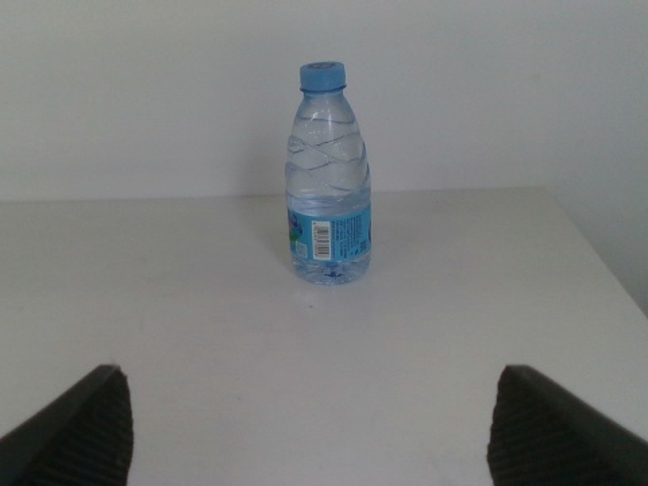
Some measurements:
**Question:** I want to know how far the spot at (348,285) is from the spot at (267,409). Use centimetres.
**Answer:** roughly 15 cm

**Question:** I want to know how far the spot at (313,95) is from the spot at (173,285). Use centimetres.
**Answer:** roughly 19 cm

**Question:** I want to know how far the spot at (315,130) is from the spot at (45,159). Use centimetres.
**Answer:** roughly 35 cm

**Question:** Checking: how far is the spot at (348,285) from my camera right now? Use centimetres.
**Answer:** roughly 49 cm

